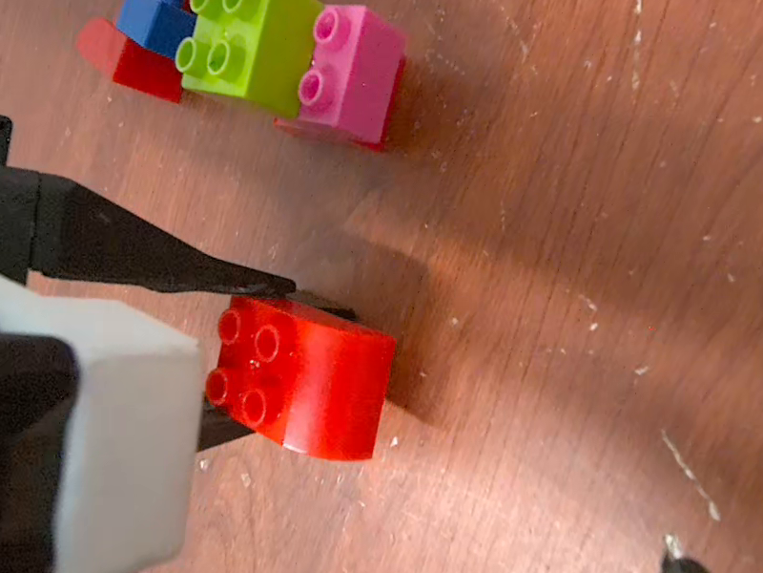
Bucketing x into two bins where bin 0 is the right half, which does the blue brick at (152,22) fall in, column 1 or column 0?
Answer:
column 1
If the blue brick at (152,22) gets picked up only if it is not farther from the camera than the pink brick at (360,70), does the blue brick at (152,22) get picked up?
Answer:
no
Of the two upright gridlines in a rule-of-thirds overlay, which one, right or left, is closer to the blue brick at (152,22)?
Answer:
left
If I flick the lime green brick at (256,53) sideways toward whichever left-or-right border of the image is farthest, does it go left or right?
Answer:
right
